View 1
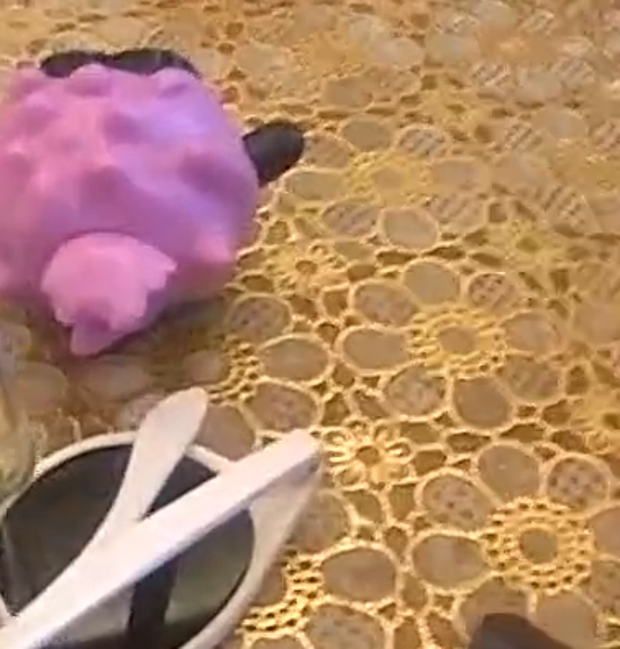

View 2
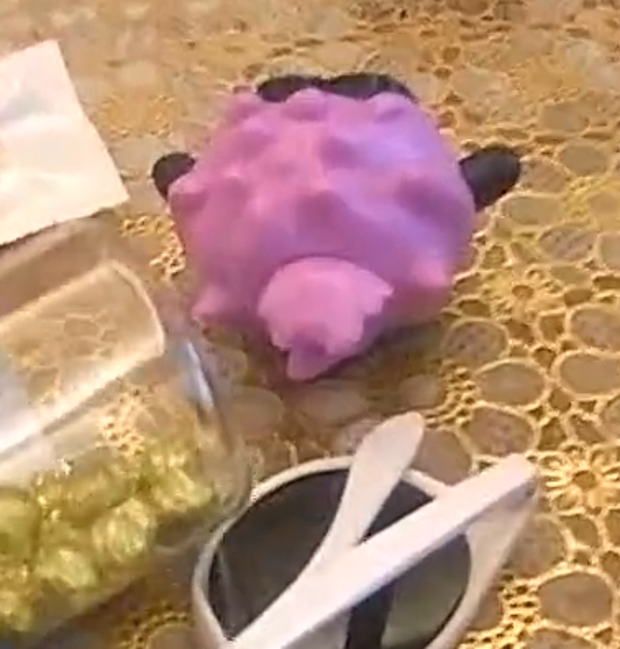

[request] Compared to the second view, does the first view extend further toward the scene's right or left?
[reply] right
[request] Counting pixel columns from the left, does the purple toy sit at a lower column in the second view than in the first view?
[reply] no
